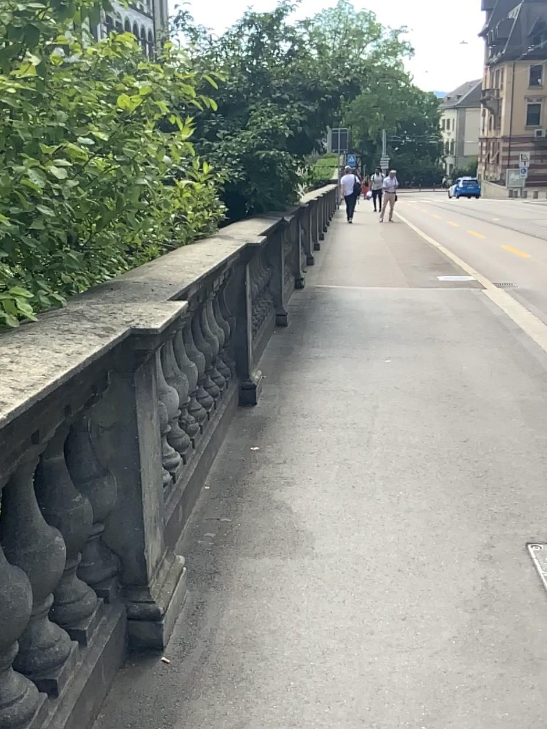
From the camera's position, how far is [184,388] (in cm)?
410

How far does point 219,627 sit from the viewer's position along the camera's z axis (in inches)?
120

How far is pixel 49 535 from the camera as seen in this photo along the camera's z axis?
2.30 meters

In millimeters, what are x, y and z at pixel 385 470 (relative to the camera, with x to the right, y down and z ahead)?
(554, 526, 4577)

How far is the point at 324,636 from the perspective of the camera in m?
2.99

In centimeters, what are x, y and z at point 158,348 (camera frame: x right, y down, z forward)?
(-39, -5, 316)

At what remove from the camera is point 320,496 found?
427cm

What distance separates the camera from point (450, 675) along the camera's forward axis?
9.05ft

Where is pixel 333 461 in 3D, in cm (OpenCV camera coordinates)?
(30, 50, 472)

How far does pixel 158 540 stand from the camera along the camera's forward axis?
123 inches

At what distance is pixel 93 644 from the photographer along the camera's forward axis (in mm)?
2438

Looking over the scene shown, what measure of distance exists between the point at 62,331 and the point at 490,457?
9.44 feet

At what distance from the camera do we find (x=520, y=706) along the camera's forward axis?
2.60m
